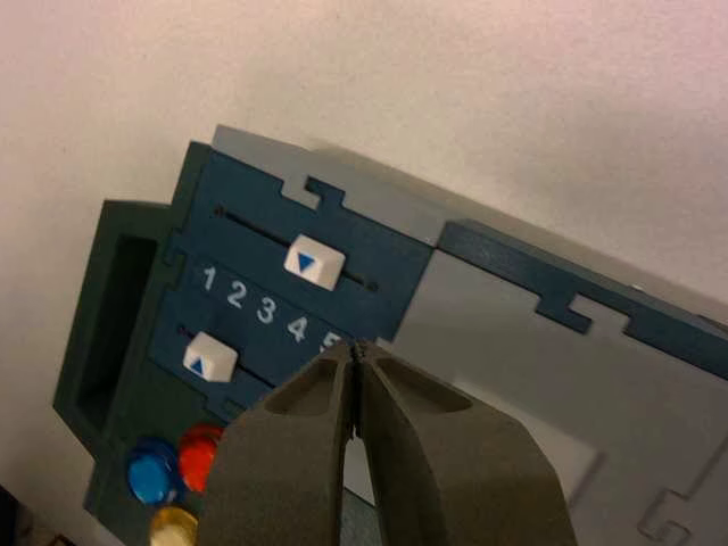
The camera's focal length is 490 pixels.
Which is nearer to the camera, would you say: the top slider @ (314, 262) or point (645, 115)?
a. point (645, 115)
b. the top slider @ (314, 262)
b.
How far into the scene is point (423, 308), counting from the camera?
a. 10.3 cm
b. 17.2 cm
b.
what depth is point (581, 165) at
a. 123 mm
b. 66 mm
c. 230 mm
c.
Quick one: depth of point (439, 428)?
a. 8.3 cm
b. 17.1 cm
a.
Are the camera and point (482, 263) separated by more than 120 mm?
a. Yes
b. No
a.
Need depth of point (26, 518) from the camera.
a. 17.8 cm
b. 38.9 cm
b.
